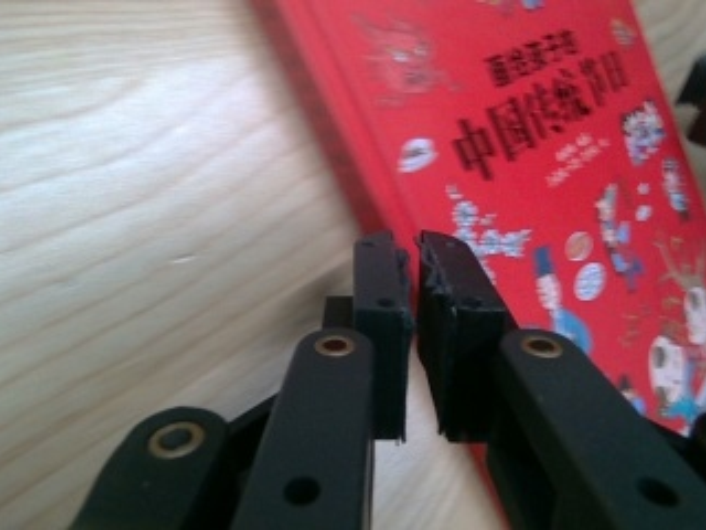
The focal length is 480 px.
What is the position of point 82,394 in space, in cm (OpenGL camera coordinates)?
(-4.7, -2.2, -8.3)

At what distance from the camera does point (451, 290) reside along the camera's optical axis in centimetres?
7.9

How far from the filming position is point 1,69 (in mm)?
83

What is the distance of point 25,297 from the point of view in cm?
8.1

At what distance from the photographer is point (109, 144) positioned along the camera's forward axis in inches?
3.58

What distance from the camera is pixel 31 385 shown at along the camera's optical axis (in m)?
0.08

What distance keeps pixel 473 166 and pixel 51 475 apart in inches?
4.38

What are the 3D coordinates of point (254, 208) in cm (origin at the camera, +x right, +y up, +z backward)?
(-2.2, 1.2, -10.6)

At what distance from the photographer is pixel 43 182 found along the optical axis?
8.4cm

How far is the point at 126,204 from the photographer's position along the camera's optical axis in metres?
0.09

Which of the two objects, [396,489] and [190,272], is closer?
[190,272]

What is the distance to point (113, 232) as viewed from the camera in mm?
89

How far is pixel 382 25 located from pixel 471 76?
0.04 meters

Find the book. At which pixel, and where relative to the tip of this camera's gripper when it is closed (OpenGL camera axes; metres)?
[552, 166], offset (0.051, 0.033, -0.038)

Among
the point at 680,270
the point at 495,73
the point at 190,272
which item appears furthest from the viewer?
the point at 680,270

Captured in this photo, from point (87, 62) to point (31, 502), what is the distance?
0.255 feet

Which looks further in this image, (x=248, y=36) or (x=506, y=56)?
(x=506, y=56)

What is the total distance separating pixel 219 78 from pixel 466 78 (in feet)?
0.22
